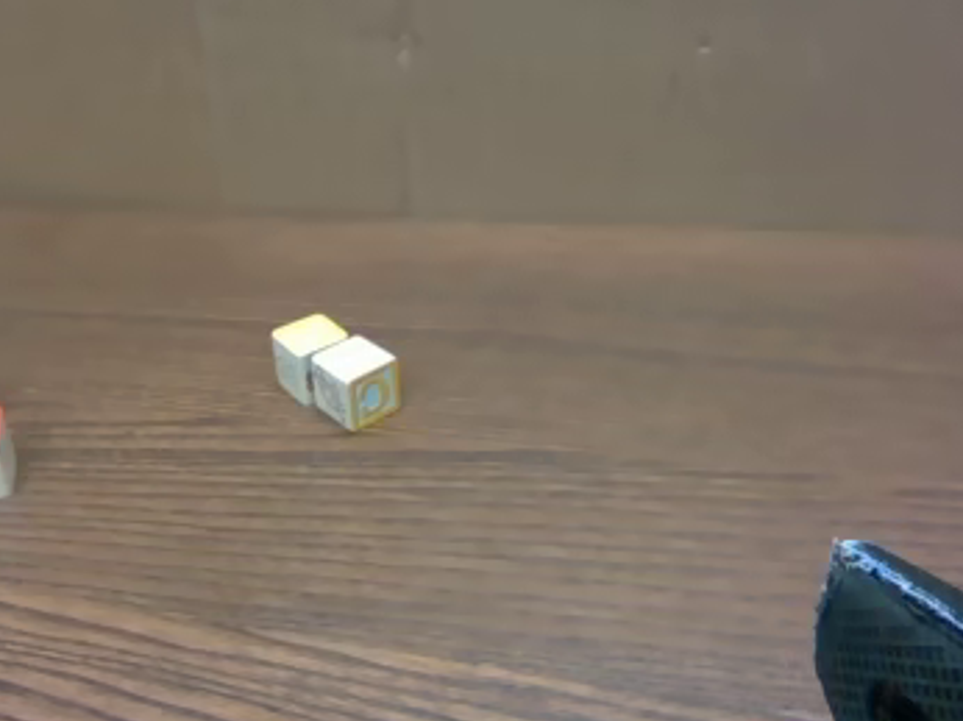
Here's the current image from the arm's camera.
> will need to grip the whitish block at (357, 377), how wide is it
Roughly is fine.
0.04 m.
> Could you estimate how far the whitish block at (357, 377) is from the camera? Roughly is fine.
0.42 m.
